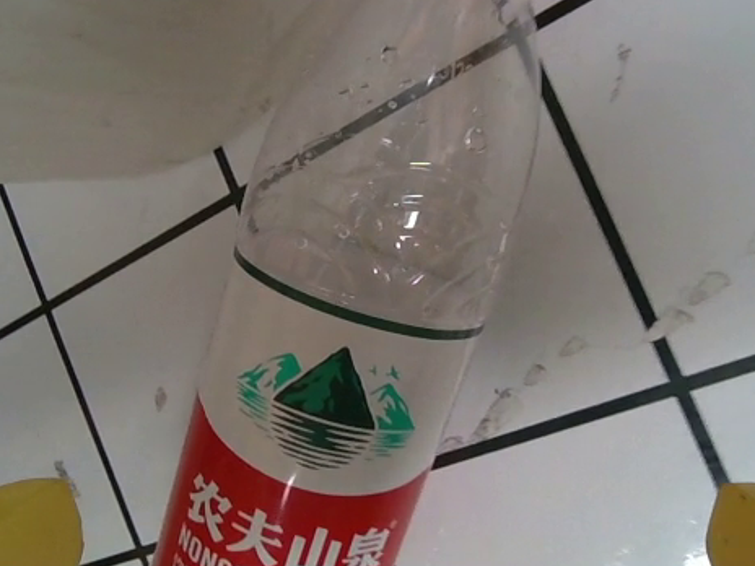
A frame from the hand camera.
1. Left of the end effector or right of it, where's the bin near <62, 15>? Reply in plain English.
I'm going with left.
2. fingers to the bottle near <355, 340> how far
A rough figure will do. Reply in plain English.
Around 4cm to the bottle near <355, 340>.
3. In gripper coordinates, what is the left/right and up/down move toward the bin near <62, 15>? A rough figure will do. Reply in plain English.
The gripper should go 6cm left and 6cm up.
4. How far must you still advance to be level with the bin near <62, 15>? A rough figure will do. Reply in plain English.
About 5cm.
